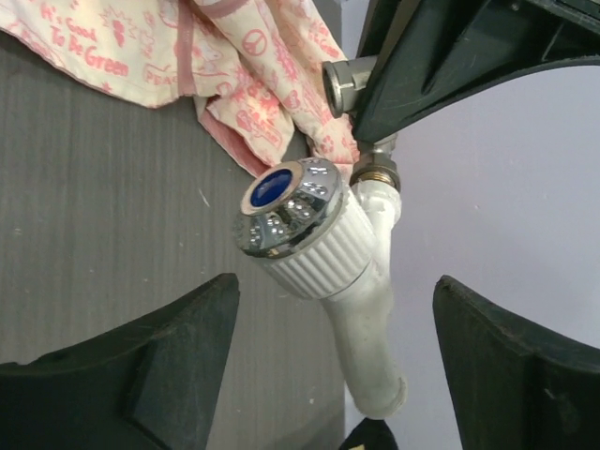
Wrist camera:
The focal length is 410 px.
Question: Compared with the jaws, is the ribbed white knob @ (290, 220) on the left or the right?
Answer: My answer: left.

Question: Find the depth of the ribbed white knob @ (290, 220). Use centimeters.
Answer: Close to 11.3 cm.

